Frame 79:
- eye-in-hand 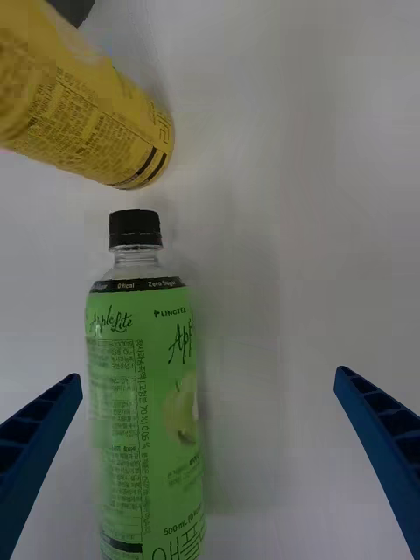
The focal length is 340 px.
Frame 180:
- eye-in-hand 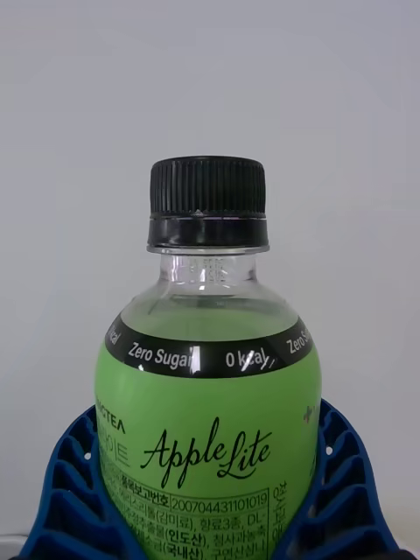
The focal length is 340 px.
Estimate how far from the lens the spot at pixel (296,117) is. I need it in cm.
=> That's 27.2 cm.
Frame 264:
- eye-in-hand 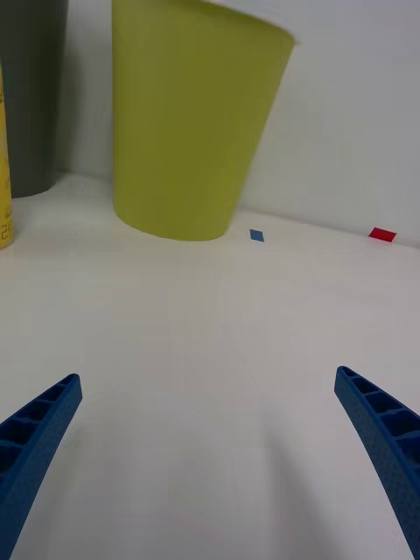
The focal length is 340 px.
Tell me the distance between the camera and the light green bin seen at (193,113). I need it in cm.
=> That's 33.6 cm.
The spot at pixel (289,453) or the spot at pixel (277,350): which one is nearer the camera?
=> The spot at pixel (289,453), I think.
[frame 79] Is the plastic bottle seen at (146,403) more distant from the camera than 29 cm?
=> No
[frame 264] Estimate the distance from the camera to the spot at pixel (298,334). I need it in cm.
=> I'd say 30.5 cm.
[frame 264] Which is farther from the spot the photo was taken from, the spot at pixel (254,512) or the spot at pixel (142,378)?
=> My answer is the spot at pixel (142,378).
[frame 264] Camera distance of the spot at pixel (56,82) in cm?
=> Roughly 39.8 cm from the viewpoint.
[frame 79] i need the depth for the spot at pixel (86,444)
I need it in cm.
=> It's roughly 26.5 cm from the lens.
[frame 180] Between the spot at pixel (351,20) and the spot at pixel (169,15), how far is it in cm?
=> 14.6 cm
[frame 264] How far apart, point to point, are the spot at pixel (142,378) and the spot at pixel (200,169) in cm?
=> Somewhere around 23.8 cm.
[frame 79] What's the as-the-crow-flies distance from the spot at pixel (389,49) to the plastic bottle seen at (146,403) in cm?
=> About 23.1 cm apart.
